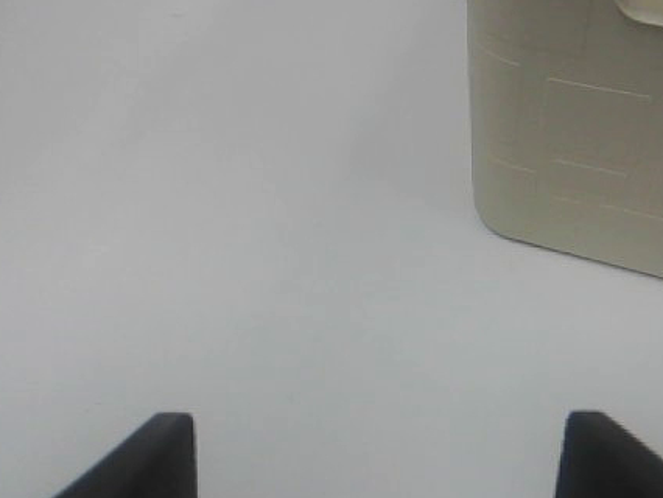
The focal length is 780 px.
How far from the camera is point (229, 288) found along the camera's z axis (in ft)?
1.501

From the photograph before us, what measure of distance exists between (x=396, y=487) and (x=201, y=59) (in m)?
0.381

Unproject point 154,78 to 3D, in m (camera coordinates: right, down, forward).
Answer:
(-0.133, -0.128, 0.602)

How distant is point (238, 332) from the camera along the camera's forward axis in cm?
43.6

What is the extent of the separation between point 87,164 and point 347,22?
23.5 cm

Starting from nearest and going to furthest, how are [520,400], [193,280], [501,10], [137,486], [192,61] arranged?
[137,486] < [501,10] < [520,400] < [193,280] < [192,61]

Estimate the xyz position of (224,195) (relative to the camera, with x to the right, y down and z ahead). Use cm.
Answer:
(-6.9, -3.5, 51.1)

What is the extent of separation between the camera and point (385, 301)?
0.439 meters

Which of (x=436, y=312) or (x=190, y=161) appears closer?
(x=436, y=312)

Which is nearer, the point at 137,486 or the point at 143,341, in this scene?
the point at 137,486

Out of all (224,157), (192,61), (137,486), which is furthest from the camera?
(192,61)

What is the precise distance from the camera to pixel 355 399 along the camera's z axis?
0.399m

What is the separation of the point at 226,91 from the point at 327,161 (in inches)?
4.42

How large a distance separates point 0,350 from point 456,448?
25.7 centimetres

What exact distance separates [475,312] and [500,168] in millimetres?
80

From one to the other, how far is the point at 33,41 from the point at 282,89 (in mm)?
218

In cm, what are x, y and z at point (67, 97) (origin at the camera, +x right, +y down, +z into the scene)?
(-19.5, -11.2, 59.5)

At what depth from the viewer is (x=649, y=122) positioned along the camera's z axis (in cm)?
33.9

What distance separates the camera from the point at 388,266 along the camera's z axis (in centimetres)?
45.6

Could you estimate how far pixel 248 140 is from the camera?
21.46 inches

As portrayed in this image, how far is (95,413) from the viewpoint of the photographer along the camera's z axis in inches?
16.19

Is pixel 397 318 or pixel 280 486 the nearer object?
pixel 280 486

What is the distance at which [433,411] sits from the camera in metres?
0.389
